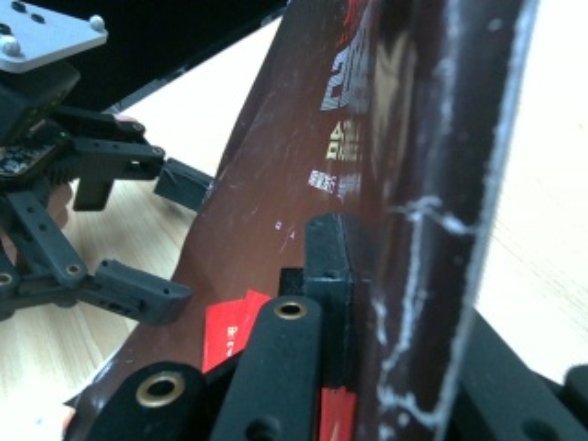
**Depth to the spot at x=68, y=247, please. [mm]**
166 mm

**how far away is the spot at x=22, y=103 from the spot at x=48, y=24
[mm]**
40 mm

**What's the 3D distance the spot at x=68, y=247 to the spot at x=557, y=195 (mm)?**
239 mm

